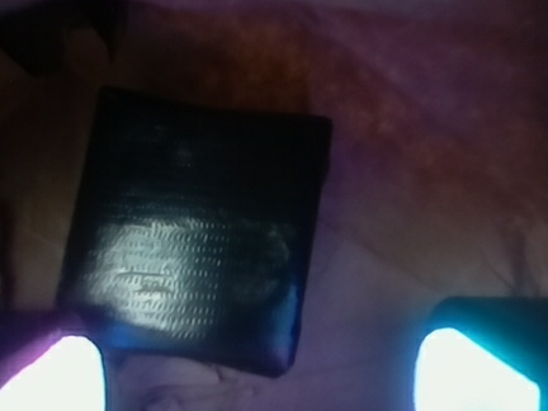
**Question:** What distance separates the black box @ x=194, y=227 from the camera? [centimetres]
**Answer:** Looks like 7.3 centimetres.

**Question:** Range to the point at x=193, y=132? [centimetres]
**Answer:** Depth: 7.5 centimetres.

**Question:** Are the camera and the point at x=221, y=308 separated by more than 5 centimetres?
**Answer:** Yep

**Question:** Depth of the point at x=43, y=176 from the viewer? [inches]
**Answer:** It's roughly 3.4 inches from the lens.

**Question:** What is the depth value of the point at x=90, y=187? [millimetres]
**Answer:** 72 millimetres.

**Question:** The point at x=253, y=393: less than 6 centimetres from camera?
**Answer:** Nope

